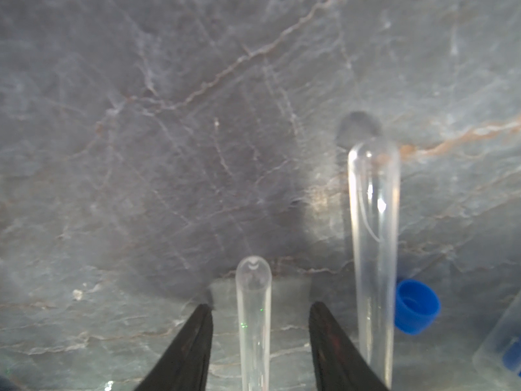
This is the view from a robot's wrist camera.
how far should the hand go to the side and up or down to be in front of the test tube seen at (252, 277)

Left by 2 mm / up by 18 mm.

